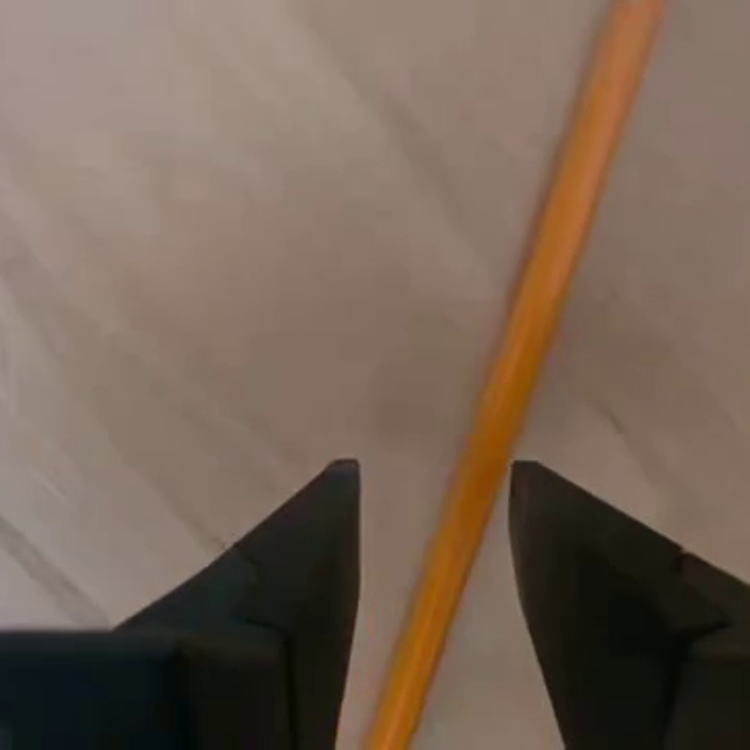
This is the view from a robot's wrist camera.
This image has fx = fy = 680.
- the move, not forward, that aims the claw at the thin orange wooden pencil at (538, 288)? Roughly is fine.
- 0.02 meters right, 0.03 meters up.
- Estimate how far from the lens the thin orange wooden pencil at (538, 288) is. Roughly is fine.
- 0.11 meters.
